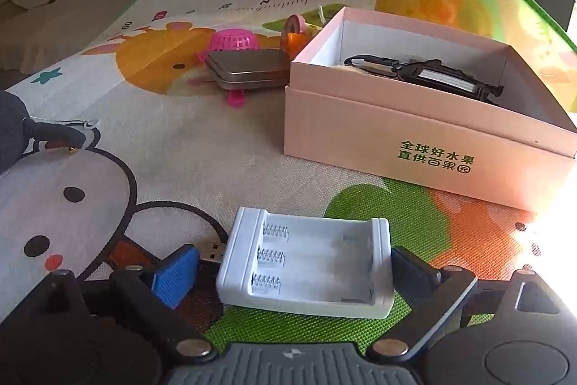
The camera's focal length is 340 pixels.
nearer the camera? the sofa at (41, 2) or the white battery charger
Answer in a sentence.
In this photo, of the sofa and the white battery charger, the one closer to the camera is the white battery charger.
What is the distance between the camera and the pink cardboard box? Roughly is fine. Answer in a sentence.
The estimated depth of the pink cardboard box from the camera is 0.19 m.
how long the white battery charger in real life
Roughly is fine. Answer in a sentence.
A ruler laid along the white battery charger would read about 0.06 m.
